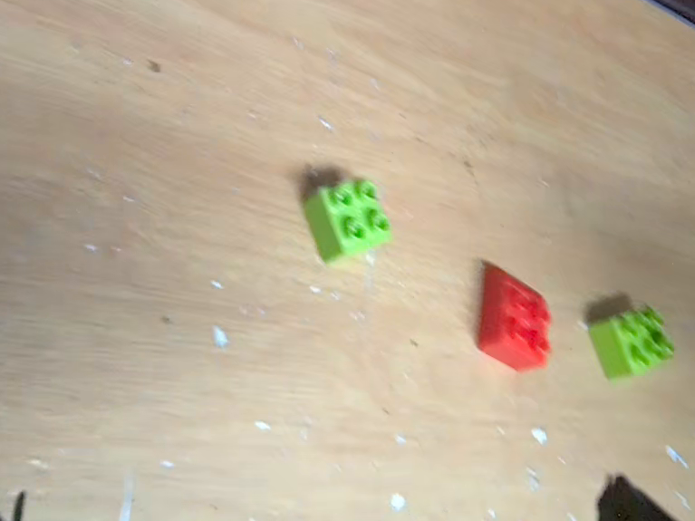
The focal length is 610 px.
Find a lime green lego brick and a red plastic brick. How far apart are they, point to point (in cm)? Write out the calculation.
Lime green lego brick: pixel (343, 213), depth ≈ 29.8 cm
Red plastic brick: pixel (513, 311), depth ≈ 33.7 cm
Gap in the image plane ≈ 11.0 cm
Depth gap = 33.7 - 29.8 = 3.9 cm
Total distance = √(gap in the image plane² + depth gap²) = √(11.0² + 3.9²) = 11.7 cm
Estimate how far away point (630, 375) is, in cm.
36.7
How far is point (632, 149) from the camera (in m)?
0.499
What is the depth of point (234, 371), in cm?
26.1
